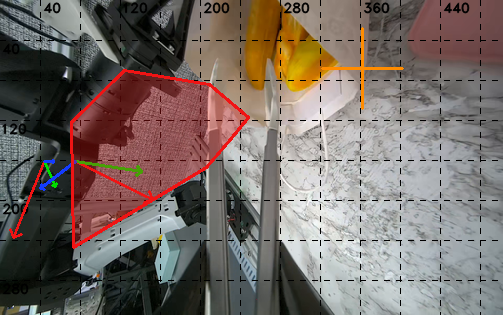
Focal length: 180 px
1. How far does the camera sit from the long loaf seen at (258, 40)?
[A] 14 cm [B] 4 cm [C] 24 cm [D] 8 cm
C
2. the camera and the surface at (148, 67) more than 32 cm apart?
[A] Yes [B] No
B
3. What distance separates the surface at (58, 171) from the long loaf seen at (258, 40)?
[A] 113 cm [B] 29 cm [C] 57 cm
B
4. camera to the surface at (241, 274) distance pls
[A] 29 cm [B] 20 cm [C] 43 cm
C
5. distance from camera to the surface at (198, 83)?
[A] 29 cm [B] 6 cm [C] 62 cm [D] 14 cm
C
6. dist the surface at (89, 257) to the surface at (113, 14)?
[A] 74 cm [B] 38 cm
B
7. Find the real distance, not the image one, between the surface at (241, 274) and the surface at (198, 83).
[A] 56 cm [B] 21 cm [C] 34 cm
A
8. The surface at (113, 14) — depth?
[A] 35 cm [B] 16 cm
B
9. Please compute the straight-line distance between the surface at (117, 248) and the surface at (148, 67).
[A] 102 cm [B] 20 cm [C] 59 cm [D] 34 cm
D
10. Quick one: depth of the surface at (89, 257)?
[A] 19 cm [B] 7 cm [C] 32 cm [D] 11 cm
C
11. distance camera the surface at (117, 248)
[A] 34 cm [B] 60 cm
A
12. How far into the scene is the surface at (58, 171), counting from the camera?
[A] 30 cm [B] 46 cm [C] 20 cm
C
